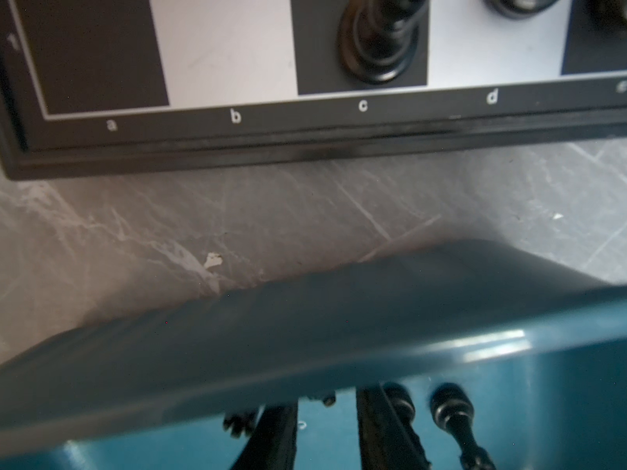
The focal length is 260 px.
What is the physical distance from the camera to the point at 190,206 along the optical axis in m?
0.104

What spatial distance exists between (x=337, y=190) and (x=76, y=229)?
103mm

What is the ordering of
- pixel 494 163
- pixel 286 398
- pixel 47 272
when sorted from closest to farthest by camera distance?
pixel 286 398 → pixel 494 163 → pixel 47 272

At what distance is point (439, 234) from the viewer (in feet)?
0.331

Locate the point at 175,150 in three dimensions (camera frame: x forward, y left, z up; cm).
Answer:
(7.8, 4.0, 2.3)

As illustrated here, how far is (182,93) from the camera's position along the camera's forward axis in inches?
2.92

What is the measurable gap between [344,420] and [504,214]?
109mm

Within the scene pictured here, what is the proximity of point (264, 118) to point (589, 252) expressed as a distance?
132mm

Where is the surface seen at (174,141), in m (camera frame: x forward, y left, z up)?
(0.077, 0.039, 0.025)

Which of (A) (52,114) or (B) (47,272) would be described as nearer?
(A) (52,114)

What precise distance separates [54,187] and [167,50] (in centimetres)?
7.4

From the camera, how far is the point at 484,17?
0.064 meters

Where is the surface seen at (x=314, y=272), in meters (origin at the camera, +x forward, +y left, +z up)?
(0.108, -0.001, -0.014)

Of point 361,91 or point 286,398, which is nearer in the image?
point 286,398

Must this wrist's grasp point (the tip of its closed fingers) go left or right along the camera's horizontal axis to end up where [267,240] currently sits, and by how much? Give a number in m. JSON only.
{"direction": "left", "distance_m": 0.022}

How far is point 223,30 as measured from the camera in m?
0.069

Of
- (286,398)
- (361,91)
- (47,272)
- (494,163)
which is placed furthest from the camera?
(47,272)

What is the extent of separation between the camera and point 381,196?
0.098 meters

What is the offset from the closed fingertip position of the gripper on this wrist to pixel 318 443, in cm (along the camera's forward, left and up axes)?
(3.2, 0.2, -4.4)

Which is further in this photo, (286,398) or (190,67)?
(190,67)

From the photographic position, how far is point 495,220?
98 mm

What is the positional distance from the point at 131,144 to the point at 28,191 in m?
0.063

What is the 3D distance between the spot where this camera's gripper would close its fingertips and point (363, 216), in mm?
59

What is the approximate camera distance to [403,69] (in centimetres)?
6.8

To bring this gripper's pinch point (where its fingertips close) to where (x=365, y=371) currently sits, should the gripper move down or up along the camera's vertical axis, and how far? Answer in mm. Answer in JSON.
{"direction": "up", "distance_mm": 29}

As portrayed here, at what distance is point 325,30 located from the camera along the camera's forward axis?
0.068 m

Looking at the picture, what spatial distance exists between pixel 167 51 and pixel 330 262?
80 mm
